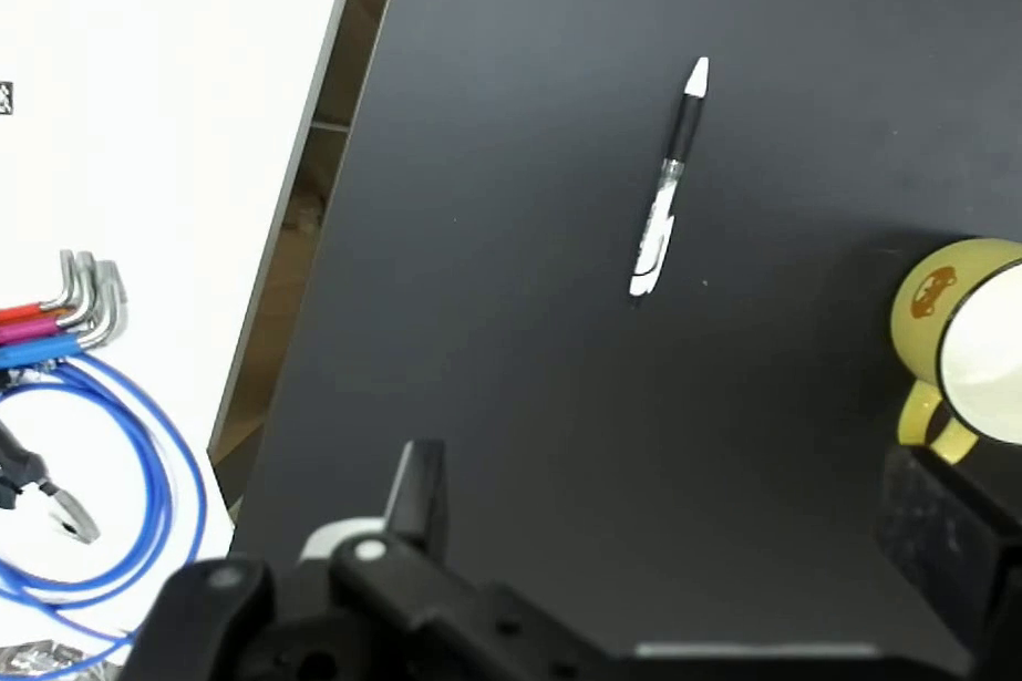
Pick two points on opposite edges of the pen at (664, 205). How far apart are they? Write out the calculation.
True span ≈ 13.1 cm
Endpoints: (639, 297), (705, 58)
Apparent span = √((705 − 639)² + (297 − 58)²) = 248 px
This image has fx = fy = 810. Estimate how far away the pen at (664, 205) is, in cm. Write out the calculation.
Depth = focal length × true span ÷ apparent span = 810 × 13.1 ÷ 248 = 42.8 cm
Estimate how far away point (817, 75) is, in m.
0.43
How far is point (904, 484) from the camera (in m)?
0.15
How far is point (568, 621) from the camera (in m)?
0.55
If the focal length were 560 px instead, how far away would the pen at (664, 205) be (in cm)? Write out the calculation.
Depth = focal length × true span ÷ apparent span = 560 × 13.1 ÷ 248 = 29.6 cm
